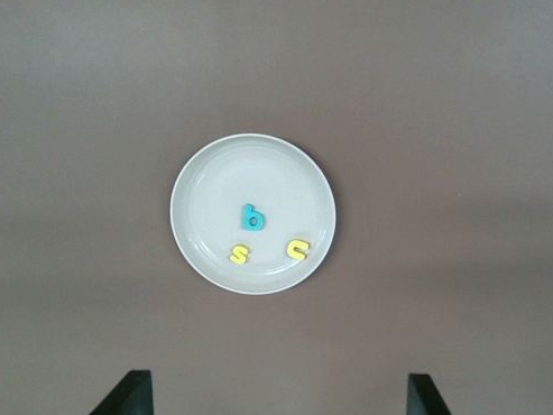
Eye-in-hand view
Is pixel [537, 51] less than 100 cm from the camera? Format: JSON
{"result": true}
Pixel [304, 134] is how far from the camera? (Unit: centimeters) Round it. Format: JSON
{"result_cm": 52}
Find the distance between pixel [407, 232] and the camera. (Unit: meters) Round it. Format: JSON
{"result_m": 0.53}
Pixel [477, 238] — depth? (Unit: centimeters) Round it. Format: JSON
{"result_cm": 52}
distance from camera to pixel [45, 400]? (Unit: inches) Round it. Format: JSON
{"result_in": 26}
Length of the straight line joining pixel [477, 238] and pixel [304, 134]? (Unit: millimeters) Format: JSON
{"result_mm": 251}
